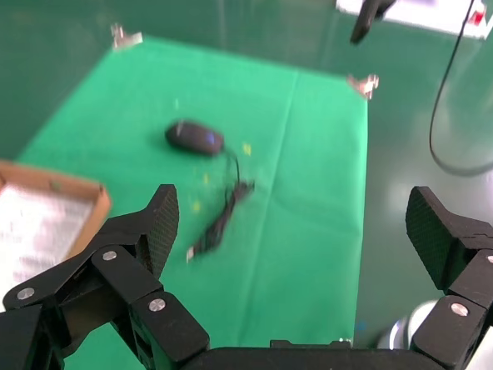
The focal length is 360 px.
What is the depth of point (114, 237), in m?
0.12
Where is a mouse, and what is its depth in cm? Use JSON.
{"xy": [192, 137], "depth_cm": 65.2}
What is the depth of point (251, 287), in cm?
51.9
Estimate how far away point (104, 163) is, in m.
0.64
